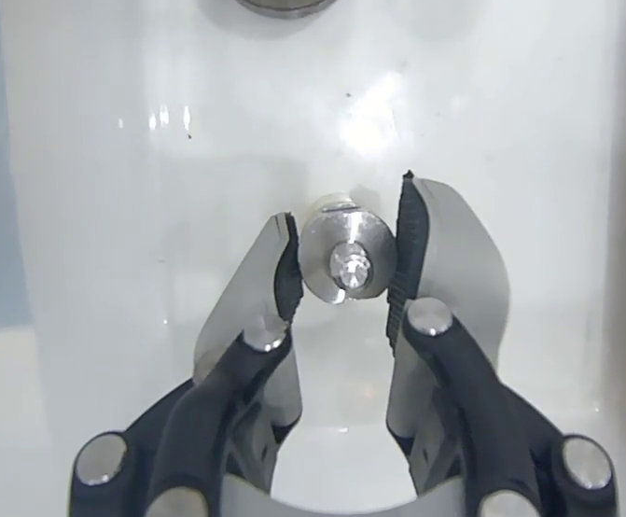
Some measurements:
For this image, determine the depth of the point at x=598, y=151.
Answer:
about 0.154 m
How far into the scene is the point at x=171, y=66, counting from the camera?
Answer:
about 0.148 m
What distance separates the point at x=493, y=435 from the camera?
Answer:
about 0.068 m
The point at x=177, y=120 vs the point at x=470, y=376: is the first one nearer the camera?
Answer:
no
How much distance lies between the point at x=496, y=105 and the point at x=493, y=435, point to point?
Answer:
about 0.122 m
So how far is the point at x=177, y=120 from the point at x=387, y=146?
Answer:
about 0.072 m
i need the depth for the point at x=387, y=146
Answer:
about 0.154 m
